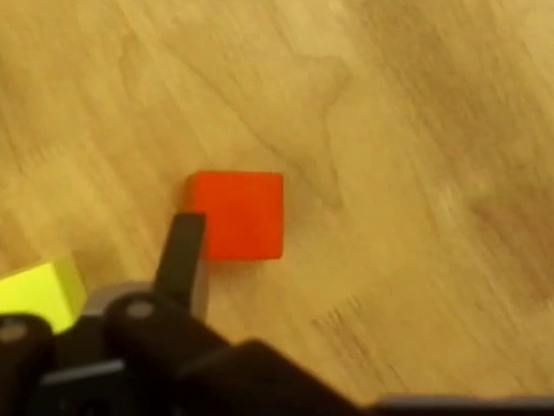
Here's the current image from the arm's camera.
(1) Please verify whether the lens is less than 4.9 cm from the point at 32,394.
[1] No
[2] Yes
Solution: 1
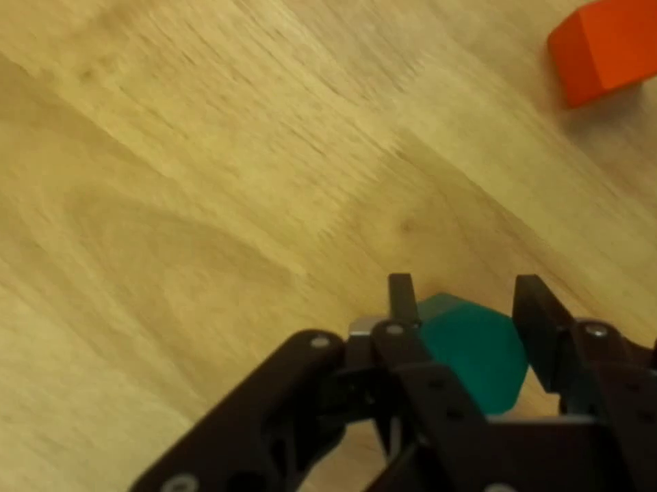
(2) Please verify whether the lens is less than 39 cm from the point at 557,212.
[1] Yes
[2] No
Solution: 1
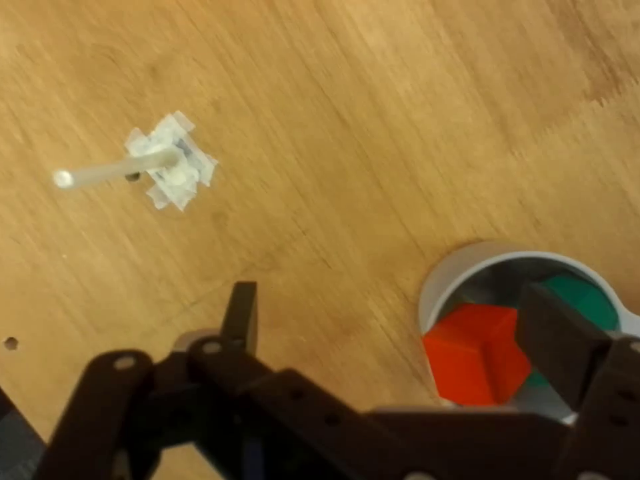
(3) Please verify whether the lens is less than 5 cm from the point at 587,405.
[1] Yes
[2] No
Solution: 2
